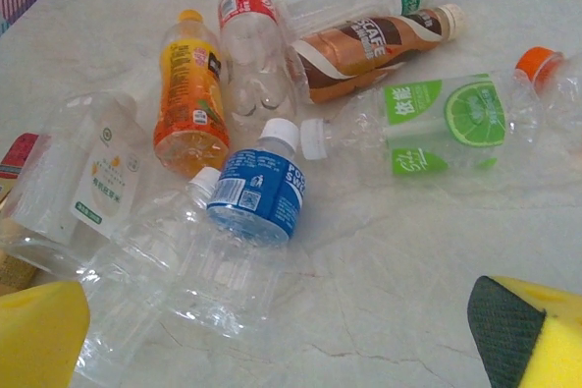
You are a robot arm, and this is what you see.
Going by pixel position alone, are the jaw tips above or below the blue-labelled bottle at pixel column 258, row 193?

The jaw tips appear below the blue-labelled bottle at pixel column 258, row 193 in the image.

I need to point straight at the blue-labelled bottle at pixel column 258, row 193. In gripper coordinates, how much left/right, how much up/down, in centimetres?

The in-plane displacement from the gripper axis to the blue-labelled bottle at pixel column 258, row 193 amounts to 1.1 cm left and 6.3 cm down.

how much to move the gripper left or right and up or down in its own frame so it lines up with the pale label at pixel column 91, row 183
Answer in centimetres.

In the gripper's frame, pointing the fingers straight at the pale label at pixel column 91, row 183 calls for a shift of 14.2 cm left and 7.9 cm down.

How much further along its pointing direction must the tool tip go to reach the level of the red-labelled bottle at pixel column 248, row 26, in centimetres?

32.1 cm from the fingertips.

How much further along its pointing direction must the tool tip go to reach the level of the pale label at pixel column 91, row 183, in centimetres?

18.8 cm from the fingertips.

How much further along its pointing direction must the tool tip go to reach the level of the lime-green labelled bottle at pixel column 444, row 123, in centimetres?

17.1 cm from the fingertips.

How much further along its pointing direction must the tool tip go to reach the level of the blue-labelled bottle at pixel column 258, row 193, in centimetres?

14.9 cm from the fingertips.

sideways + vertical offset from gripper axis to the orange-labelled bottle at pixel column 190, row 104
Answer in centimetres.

Move the gripper 7.1 cm left and 3.4 cm down.

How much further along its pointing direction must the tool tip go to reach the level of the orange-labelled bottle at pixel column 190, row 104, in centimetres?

24.0 cm from the fingertips.

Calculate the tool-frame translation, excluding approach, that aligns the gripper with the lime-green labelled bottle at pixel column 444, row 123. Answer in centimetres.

Go 11.2 cm right and 2.2 cm down.

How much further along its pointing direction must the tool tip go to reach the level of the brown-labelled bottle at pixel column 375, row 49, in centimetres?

26.1 cm from the fingertips.

